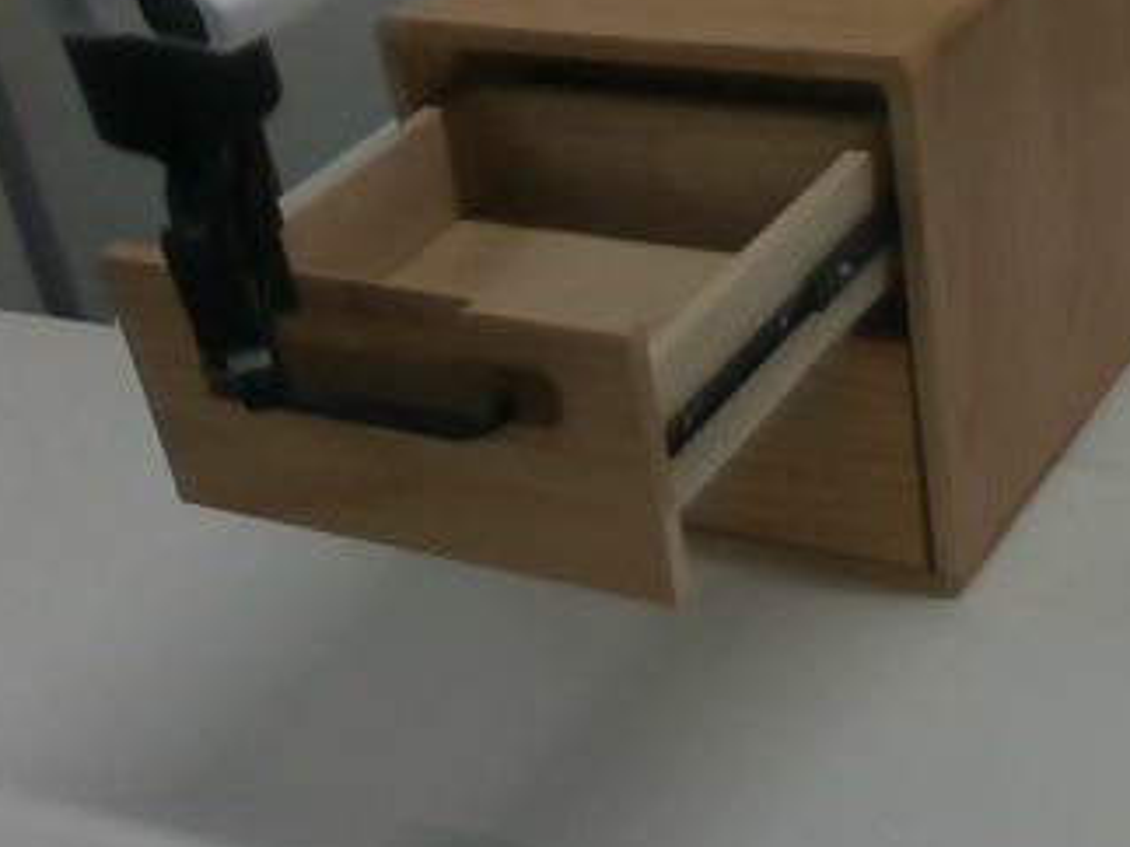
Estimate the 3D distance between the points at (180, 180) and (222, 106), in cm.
3.5
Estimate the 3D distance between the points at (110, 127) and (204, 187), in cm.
4.1
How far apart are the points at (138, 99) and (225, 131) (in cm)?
3.5
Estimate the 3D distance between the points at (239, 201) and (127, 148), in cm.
4.9
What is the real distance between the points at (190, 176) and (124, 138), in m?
0.03
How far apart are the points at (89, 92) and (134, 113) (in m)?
0.02
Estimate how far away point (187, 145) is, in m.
0.82
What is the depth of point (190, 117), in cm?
81.5
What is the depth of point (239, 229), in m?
0.85
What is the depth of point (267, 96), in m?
0.84
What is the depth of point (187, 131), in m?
0.82
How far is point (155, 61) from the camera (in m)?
0.80
